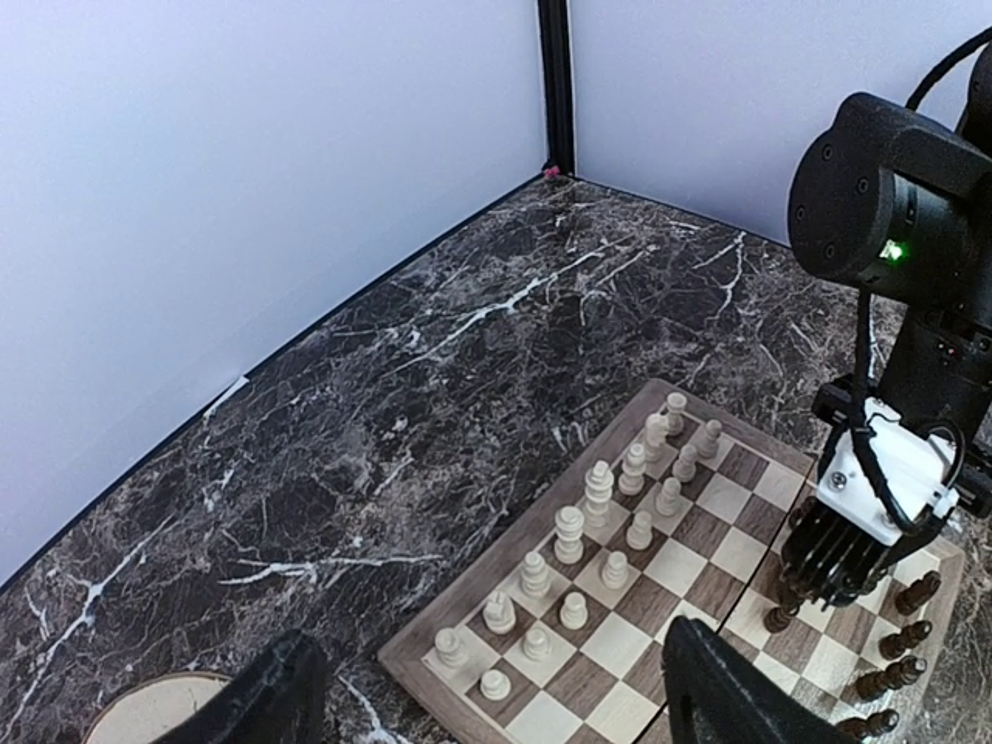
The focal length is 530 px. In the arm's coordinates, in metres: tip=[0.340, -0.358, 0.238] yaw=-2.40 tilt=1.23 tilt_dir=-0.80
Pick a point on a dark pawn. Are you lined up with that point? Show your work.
Dark pawn: pixel (915, 634)
Where the gripper would land if it went straight down: below the image
Offset right in the image ≈ 0.218 m
Offset up in the image ≈ 0.015 m
Image right, in the arm's axes = (cos(yaw), sin(yaw)) = (cos(-2.40), sin(-2.40)) = (-0.737, -0.675)
Image up, in the arm's axes = (-sin(yaw), cos(yaw)) = (0.675, -0.737)
Move = offset right × image right + offset up × image up = 0.218 × (-0.737, -0.675) + 0.015 × (0.675, -0.737) = (-0.151, -0.158) m
Target = tip + move = (0.340, -0.358) + (-0.151, -0.158) = (0.189, -0.516) m
Length of the move = √((-0.151)² + (-0.158)²) = 0.219 m
Lined up (within 0.02 m)? 0.219 ≥ 0.02, so no
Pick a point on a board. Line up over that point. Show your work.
Board: pixel (710, 564)
Where the gripper would land if it went straight down: below the image
Offset right in the image ≈ 0.115 m
Offset up in the image ≈ 0.099 m
Image right, in the arm's axes = (cos(yaw), sin(yaw)) = (cos(-2.40), sin(-2.40)) = (-0.737, -0.675)
Image up, in the arm's axes = (-sin(yaw), cos(yaw)) = (0.675, -0.737)
Move = offset right × image right + offset up × image up = 0.115 × (-0.737, -0.675) + 0.099 × (0.675, -0.737) = (-0.018, -0.151) m
Target = tip + move = (0.340, -0.358) + (-0.018, -0.151) = (0.322, -0.509) m
Length of the move = √((-0.018)² + (-0.151)²) = 0.152 m
Lined up already (within 0.02 m)? 0.152 ≥ 0.02, so no
